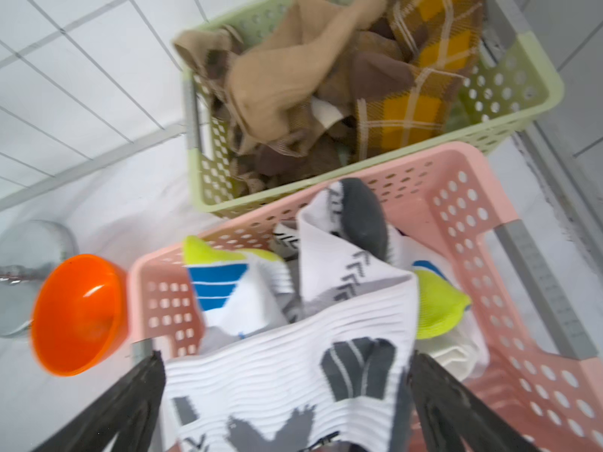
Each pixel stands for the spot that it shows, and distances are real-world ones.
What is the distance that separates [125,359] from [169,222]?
159 mm

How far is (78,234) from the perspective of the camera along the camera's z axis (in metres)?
0.338

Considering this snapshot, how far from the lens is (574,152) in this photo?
293 millimetres

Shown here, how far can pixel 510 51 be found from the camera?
0.216 m

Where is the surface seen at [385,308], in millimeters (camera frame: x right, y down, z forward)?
(54, 50, 169)

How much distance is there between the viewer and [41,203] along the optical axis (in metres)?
0.366

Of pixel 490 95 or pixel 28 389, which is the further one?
pixel 28 389

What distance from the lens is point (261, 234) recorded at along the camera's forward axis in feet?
0.758

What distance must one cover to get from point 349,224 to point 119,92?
13.31 inches

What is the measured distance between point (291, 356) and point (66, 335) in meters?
0.269

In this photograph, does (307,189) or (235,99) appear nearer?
(307,189)

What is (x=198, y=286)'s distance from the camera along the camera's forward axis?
0.190 meters

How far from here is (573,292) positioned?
0.763 ft

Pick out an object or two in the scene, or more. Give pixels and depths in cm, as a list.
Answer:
- white printed sock [285,387]: 17.5 cm

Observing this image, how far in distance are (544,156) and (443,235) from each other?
0.432ft

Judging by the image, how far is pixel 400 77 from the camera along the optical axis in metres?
0.223

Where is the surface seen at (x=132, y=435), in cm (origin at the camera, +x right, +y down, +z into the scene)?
(-5.3, 6.1, 7.6)

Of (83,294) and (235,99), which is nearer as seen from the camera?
(235,99)
